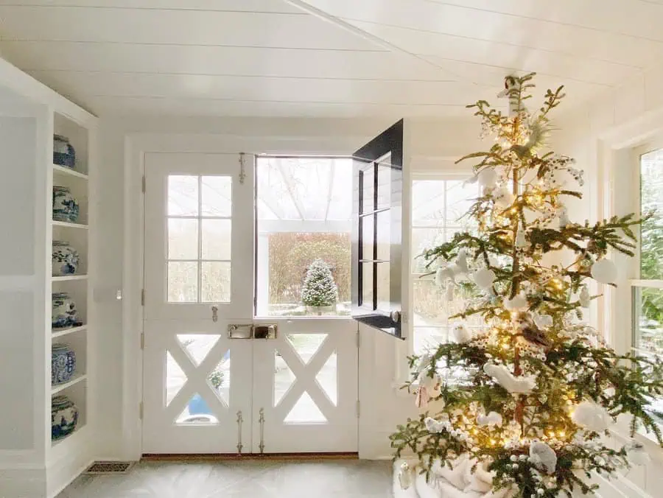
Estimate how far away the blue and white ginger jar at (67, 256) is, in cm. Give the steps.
Edge pixels: (64, 241), (64, 275)
True size: about 19.9 cm
Size in the image = 275 - 241 = 34 px
Focal length: about 460 px
Distance from the camera = focal length * true size / size in the image = 460 * 19.9 / 34 = 269.2 cm
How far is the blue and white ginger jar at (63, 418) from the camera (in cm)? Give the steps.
Edge pixels: (60, 395), (60, 439)
True size: about 25.3 cm
Size in the image = 439 - 395 = 44 px
Distance from the camera = focal length * true size / size in the image = 460 * 25.3 / 44 = 264.5 cm
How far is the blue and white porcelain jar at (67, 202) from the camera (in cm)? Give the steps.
Edge pixels: (65, 187), (65, 221)
True size: about 20.1 cm
Size in the image = 221 - 187 = 34 px
Distance from the camera = focal length * true size / size in the image = 460 * 20.1 / 34 = 271.9 cm
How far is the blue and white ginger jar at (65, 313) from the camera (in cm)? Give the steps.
Edge pixels: (63, 292), (63, 328)
True size: about 20.7 cm
Size in the image = 328 - 292 = 36 px
Distance from the camera = focal length * true size / size in the image = 460 * 20.7 / 36 = 264.5 cm
